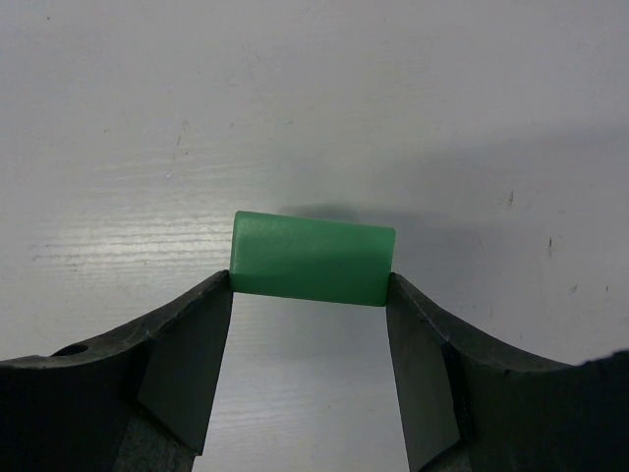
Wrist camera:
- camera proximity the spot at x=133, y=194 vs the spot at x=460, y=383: the spot at x=460, y=383
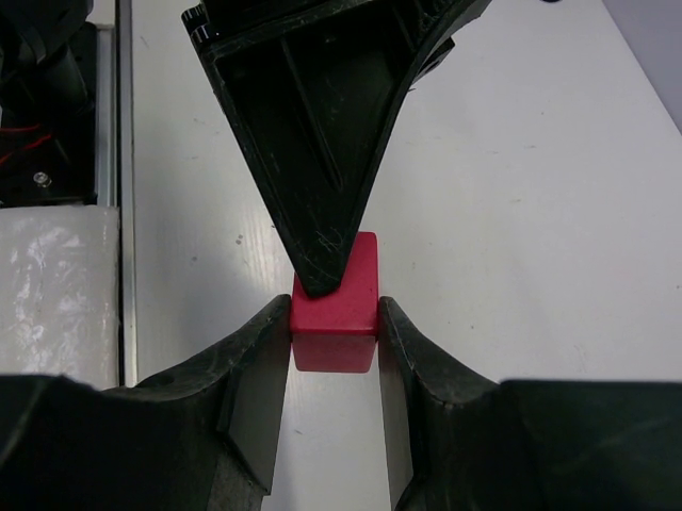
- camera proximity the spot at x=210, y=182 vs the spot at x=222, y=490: the spot at x=222, y=490
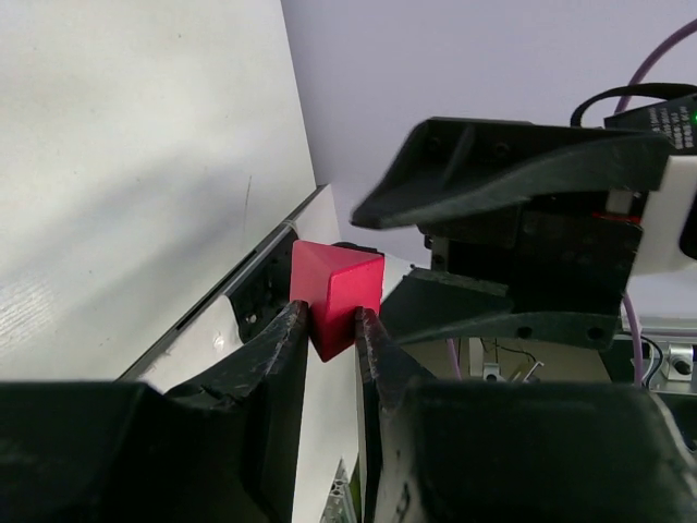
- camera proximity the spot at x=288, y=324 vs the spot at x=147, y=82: the spot at x=288, y=324
